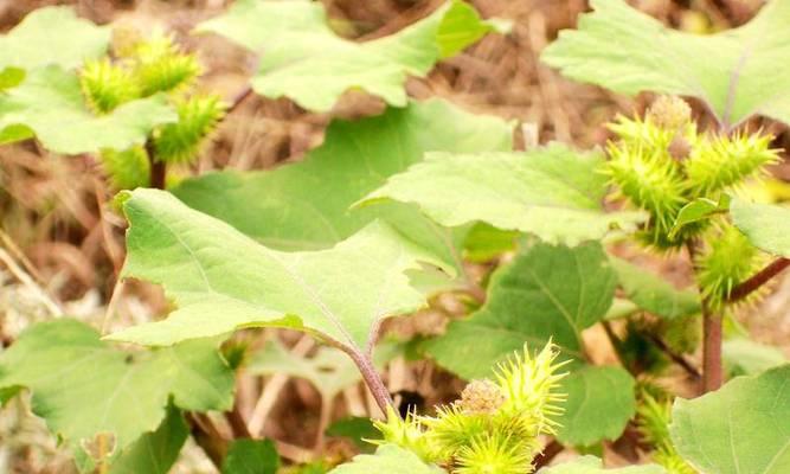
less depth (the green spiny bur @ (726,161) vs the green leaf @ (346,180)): The green spiny bur
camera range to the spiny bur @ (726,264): 46.0 cm
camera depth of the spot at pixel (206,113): 51.2 cm
